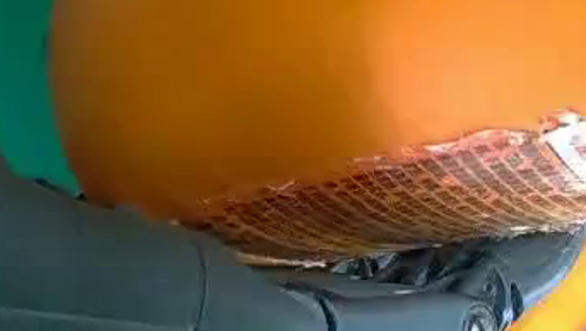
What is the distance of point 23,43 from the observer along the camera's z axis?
19.2 centimetres

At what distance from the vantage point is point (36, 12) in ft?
0.62

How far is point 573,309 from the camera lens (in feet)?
0.92

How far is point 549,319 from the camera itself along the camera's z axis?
27.9cm
